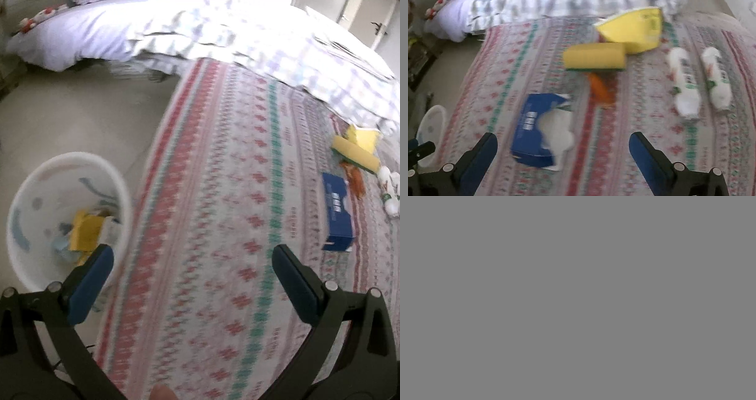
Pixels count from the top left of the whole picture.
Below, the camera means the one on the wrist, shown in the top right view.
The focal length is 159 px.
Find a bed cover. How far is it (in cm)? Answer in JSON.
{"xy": [618, 174], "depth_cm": 16.4}
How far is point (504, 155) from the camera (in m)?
0.215
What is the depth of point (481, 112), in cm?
27.3
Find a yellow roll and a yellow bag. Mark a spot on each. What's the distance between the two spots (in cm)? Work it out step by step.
Yellow roll: pixel (594, 59), depth ~ 20.8 cm
Yellow bag: pixel (635, 31), depth ~ 21.9 cm
Gap in the image plane ~ 8.6 cm
Depth gap = 21.9 - 20.8 = 1.1 cm
Straight-line distance = sqrt(gap in the image plane**2 + depth gap**2) = sqrt(8.6**2 + 1.1**2) = 8.7 cm
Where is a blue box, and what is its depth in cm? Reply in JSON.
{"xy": [534, 128], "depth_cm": 20.2}
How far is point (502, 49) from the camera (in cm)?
35.8
